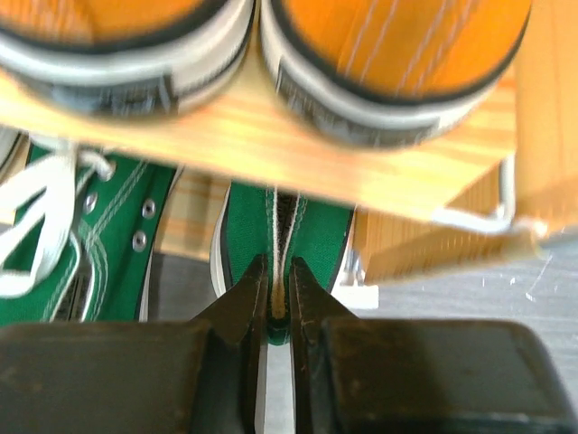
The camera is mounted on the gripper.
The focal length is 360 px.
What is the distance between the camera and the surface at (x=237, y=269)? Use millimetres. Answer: 152 mm
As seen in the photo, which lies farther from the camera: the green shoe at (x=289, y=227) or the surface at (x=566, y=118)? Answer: The green shoe at (x=289, y=227)
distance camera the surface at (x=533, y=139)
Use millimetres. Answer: 96 mm
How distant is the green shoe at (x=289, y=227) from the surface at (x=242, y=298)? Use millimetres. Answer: 43 mm
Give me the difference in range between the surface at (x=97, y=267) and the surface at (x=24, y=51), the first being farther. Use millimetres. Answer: 96 mm
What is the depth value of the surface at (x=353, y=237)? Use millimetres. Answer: 232 mm
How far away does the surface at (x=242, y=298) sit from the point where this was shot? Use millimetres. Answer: 96 mm
